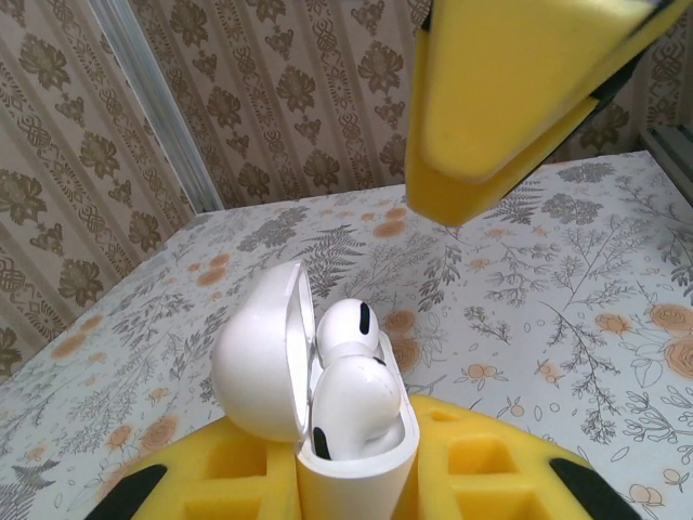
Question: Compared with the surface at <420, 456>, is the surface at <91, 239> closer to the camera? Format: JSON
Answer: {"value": false}

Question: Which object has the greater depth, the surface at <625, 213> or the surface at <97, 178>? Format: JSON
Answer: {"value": "surface at <97, 178>"}

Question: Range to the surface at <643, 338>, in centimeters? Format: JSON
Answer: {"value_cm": 29.1}

